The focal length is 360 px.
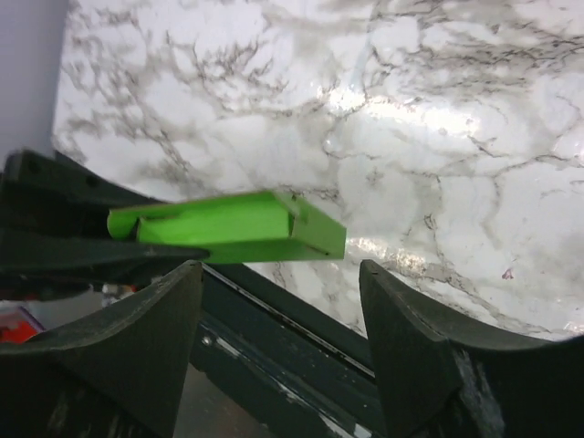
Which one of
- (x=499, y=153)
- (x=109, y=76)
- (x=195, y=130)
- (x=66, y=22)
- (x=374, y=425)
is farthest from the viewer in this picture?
(x=66, y=22)

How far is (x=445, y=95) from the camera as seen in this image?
0.926 feet

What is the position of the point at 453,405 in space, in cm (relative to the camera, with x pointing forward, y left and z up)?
(6.1, -2.7, -3.2)

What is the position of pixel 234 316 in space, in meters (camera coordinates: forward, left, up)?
(0.419, 0.071, -0.111)

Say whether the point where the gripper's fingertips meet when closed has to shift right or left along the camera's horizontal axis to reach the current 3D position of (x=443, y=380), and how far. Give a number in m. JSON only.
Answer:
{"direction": "right", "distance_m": 0.032}

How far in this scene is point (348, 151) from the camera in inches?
12.95

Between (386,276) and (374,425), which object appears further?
(374,425)

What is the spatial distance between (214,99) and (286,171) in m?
0.128

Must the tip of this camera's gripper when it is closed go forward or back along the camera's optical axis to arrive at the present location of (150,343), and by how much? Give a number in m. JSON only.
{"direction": "back", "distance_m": 0.058}

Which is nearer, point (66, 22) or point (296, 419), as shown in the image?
point (296, 419)

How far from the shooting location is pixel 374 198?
31.9 centimetres

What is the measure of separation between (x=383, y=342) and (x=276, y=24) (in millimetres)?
347

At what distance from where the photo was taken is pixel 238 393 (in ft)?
1.380

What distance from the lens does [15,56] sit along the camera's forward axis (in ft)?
1.808

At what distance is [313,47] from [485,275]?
9.94 inches

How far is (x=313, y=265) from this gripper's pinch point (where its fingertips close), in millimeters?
212

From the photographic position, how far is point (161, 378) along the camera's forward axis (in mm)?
98

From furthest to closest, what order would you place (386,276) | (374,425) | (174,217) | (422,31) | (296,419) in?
(296,419) → (374,425) → (422,31) → (174,217) → (386,276)

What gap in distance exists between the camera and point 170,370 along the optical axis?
0.105m

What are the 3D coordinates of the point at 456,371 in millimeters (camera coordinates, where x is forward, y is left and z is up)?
(57, -26, -24)

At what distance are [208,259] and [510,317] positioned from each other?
233 mm

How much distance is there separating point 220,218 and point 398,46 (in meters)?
0.212

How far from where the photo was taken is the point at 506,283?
0.270m

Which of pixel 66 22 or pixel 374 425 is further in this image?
pixel 66 22

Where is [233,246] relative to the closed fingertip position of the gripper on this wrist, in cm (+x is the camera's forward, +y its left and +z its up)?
(7.6, 3.2, 0.3)

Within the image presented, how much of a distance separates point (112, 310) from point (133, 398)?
0.024 meters

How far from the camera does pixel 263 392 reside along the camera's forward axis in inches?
15.78
